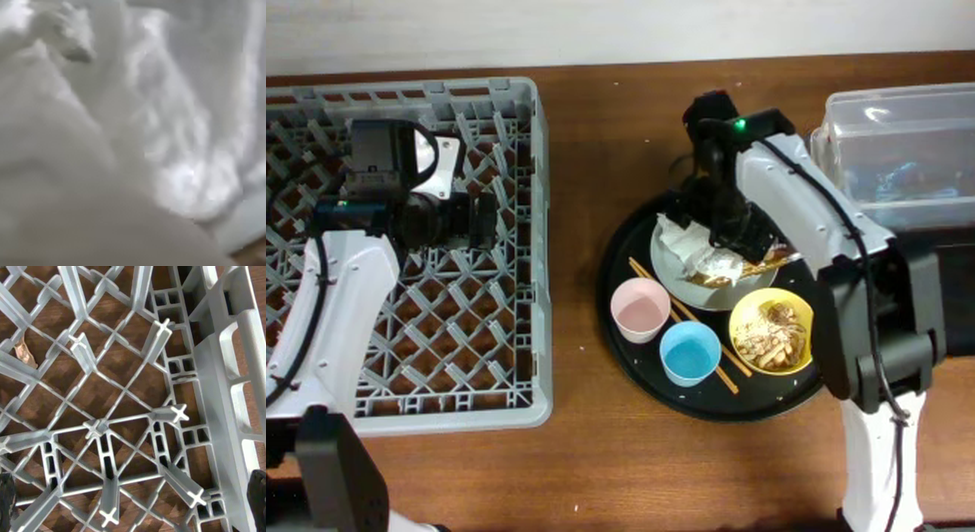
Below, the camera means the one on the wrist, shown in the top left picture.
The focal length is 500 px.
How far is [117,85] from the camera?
0.357 ft

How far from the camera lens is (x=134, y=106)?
4.32 inches

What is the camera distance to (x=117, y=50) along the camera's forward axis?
0.108m

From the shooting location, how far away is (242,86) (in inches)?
4.60

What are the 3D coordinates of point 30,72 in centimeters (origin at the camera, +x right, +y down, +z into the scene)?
(-2.0, -1.2, 9.9)

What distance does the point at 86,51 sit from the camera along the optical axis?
0.356 feet

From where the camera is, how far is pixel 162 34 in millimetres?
111

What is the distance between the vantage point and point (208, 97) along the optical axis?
0.116 metres

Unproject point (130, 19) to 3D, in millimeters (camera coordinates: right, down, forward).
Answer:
(-1, -24, 109)

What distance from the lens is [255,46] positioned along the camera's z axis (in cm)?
11.7

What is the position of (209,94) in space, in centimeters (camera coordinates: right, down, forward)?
(1.6, -0.8, 11.6)

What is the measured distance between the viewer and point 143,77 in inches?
4.33
